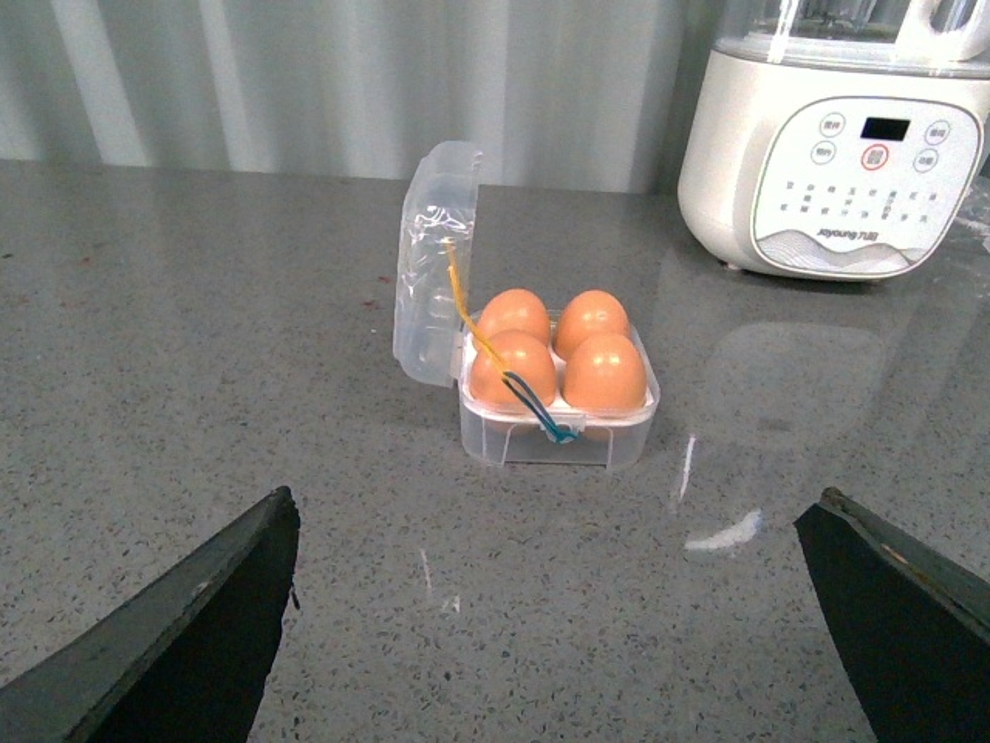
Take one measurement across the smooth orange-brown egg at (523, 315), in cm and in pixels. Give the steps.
Physical size ≈ 3.4 cm
Edges: (484, 310), (547, 318)
Size in pixels = √((547 − 484)² + (318 − 310)²) = 64 px
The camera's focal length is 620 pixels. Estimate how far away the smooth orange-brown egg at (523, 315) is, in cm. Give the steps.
Distance from the camera = focal length × physical size ÷ size in pixels = 620 × 3.4 ÷ 64 = 32.9 cm
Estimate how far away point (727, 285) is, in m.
0.51
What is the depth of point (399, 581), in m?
0.24
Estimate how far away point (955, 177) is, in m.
0.44
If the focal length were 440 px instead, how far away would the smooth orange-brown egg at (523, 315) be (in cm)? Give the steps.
Distance from the camera = focal length × physical size ÷ size in pixels = 440 × 3.4 ÷ 64 = 23.4 cm
